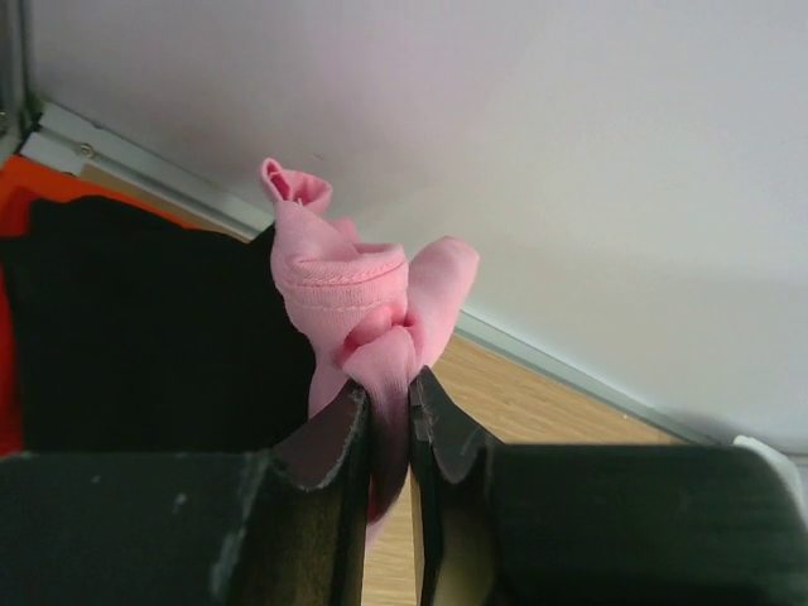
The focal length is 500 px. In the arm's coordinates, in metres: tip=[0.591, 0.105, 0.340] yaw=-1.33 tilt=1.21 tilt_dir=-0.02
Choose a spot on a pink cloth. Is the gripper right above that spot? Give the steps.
Pink cloth: pixel (374, 312)
Going straight down, the gripper lands at: (223, 398)
Error right in the image ≈ -0.018 m (as if seen from straight overhead; perspective puts the point's pixel right of the landing spot)
Error up in the image ≈ 0.011 m
Image right, in the arm's axes = (cos(yaw), sin(yaw)) = (cos(-1.33), sin(-1.33)) = (0.238, -0.971)
Image up, in the arm's axes = (-sin(yaw), cos(yaw)) = (0.971, 0.238)
Move = error right × image right + error up × image up = -0.018 × (0.238, -0.971) + 0.011 × (0.971, 0.238) = (0.006, 0.020) m
Goal = tip + move = (0.591, 0.105) + (0.006, 0.020) = (0.597, 0.125) m
Distance to move = √(0.006² + 0.020²) = 0.021 m
Lined up (within 0.02 m)? 0.021 ≥ 0.02, so no
